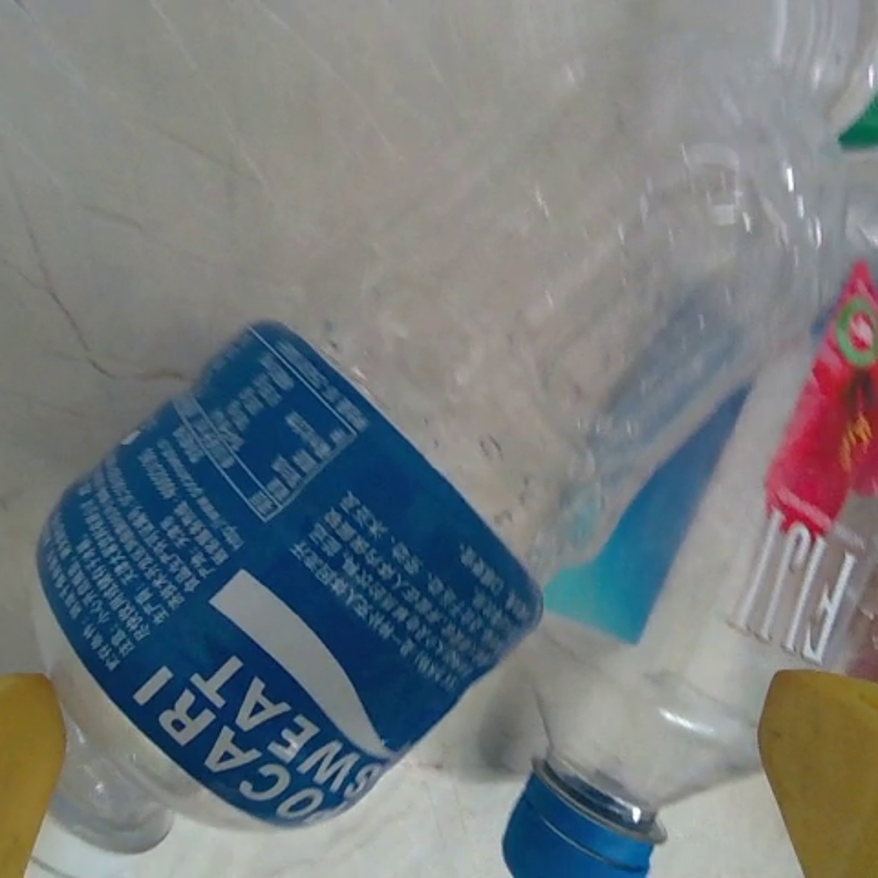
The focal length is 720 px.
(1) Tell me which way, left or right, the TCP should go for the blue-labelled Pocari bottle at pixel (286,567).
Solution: left
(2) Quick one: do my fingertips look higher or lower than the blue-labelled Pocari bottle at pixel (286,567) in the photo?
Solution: lower
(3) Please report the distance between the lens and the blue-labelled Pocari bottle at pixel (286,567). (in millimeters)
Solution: about 80 mm
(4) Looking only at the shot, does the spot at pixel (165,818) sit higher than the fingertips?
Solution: no
